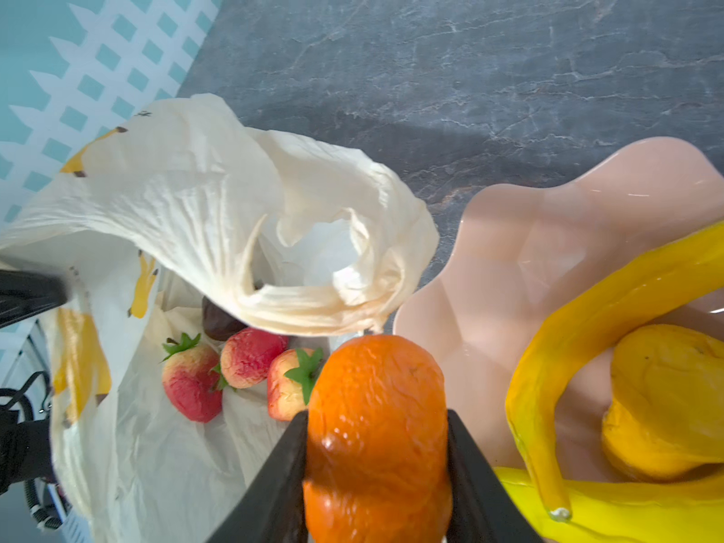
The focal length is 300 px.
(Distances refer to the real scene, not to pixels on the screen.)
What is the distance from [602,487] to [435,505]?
0.484ft

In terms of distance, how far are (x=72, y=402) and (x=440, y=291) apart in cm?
22.5

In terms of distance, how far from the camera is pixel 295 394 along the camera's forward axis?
25.5 cm

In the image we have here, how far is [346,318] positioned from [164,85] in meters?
0.78

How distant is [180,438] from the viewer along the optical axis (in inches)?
13.95

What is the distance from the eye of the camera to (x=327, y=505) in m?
0.07

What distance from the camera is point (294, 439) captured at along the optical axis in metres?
0.07

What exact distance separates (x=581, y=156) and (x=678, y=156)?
8.6 centimetres

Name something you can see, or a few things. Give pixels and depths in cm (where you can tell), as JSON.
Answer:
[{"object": "plastic bag", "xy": [176, 196]}, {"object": "dark brown round fruit", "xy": [218, 325]}, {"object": "tangerine", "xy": [373, 375], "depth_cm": 8.1}, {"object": "lumpy yellow fruit", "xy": [687, 398], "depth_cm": 13.5}]

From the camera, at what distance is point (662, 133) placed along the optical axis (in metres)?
0.22

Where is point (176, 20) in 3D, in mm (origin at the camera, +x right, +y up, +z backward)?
(-376, 476, -628)

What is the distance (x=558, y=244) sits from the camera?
0.21 meters

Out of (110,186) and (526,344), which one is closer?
(110,186)

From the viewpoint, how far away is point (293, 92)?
441 millimetres

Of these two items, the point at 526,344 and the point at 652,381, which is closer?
the point at 652,381

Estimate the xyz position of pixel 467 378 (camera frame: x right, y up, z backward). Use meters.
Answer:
(0.077, -0.072, -0.218)

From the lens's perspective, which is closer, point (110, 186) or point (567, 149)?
point (110, 186)

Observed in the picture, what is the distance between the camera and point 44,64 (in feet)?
1.70
